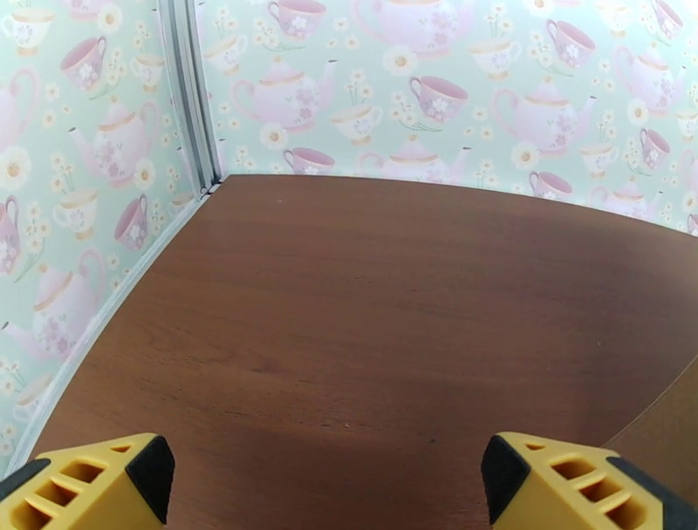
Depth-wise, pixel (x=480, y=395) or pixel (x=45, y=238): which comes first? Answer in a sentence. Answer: Pretty sure it's pixel (x=480, y=395).
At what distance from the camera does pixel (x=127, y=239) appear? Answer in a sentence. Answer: I'd say 0.367 metres.
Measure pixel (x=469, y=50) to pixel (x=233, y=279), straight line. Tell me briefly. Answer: About 0.346 metres, straight-line.
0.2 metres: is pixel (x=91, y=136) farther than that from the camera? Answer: Yes
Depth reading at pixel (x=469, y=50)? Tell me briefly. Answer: Depth: 0.328 metres.
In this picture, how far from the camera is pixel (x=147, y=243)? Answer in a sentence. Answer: It's 0.401 metres away.
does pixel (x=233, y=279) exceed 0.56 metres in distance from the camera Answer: No
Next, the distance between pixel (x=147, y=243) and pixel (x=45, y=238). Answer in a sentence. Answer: The distance is about 0.155 metres.
